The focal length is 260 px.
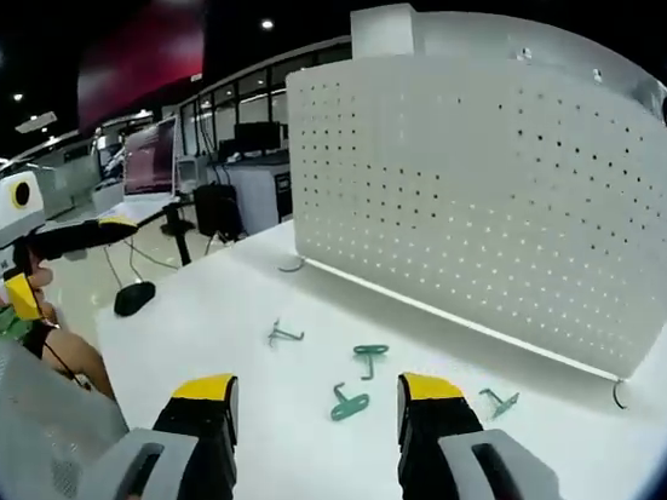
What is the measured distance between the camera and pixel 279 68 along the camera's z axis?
140.50 inches

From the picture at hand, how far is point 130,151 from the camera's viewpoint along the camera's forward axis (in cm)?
64.0

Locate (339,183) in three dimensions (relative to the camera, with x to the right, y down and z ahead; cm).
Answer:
(1.0, -10.8, 40.5)

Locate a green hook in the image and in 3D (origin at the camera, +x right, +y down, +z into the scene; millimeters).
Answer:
(349, 404), at (18, 156, 225)

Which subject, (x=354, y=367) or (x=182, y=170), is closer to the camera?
(x=354, y=367)

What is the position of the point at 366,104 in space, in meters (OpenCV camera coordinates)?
(0.049, -0.207, 0.322)

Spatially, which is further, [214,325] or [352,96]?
[214,325]

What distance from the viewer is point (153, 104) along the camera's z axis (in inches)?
20.62

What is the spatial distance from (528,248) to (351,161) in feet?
0.92

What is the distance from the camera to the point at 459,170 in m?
0.28

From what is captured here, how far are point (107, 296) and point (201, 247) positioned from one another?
112.8cm

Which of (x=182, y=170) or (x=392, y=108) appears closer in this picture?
(x=392, y=108)

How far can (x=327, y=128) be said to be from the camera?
0.38m

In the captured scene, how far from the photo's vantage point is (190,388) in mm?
78

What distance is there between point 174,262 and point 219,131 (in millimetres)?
3918

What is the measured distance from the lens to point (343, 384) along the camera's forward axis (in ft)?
0.87

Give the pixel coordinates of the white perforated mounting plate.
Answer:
(483, 189)

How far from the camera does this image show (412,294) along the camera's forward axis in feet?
1.29

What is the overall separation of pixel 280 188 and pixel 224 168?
0.77 meters
